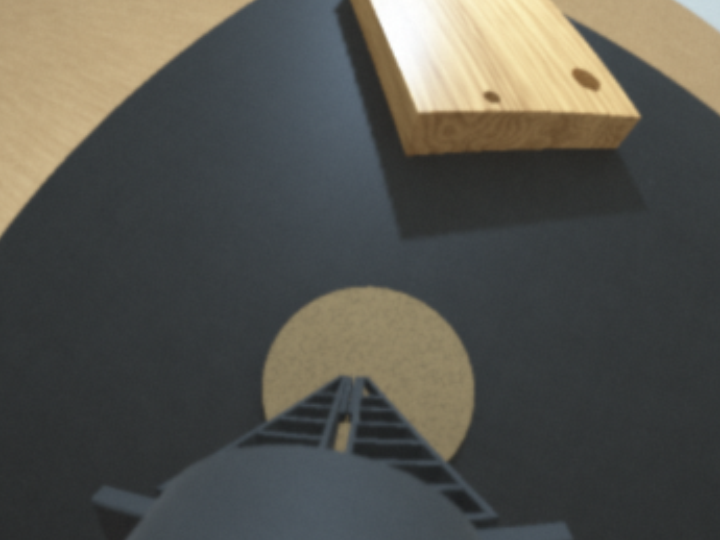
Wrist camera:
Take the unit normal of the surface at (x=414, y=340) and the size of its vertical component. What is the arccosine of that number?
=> 0 degrees
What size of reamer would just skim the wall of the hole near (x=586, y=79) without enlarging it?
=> 0.025 m
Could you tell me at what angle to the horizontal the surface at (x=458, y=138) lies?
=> 90 degrees
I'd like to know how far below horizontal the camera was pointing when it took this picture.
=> 65 degrees
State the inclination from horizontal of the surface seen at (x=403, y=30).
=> 0 degrees
